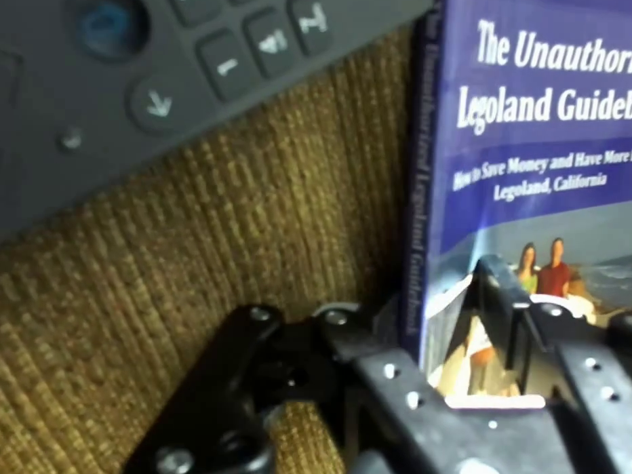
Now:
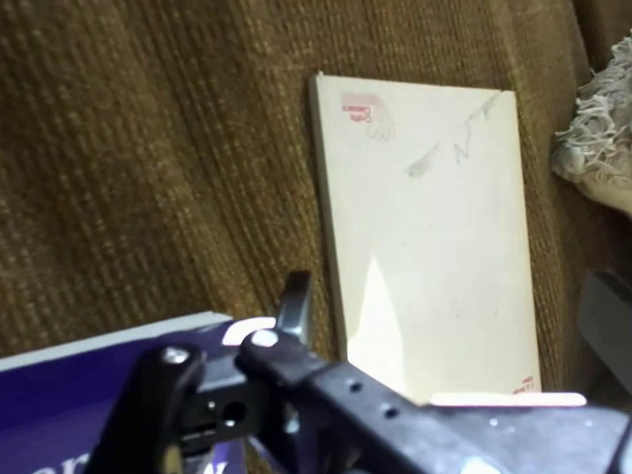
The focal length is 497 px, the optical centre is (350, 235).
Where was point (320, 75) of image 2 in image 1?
out of view
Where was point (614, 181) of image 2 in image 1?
out of view
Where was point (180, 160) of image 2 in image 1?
hidden
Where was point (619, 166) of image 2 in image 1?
out of view
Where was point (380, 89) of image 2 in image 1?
out of view
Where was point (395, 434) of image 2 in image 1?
on the gripper
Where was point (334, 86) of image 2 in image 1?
out of view
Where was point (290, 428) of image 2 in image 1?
on the gripper
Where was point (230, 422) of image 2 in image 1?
on the gripper
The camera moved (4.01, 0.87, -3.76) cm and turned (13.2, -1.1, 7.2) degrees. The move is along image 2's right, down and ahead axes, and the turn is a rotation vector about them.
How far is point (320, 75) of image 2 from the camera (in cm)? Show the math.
Same point in image 1: out of view, so can't triangulate
Estimated depth ≈ 18.8 cm
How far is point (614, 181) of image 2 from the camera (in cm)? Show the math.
Same point in image 1: out of view, so can't triangulate
Estimated depth ≈ 28.8 cm
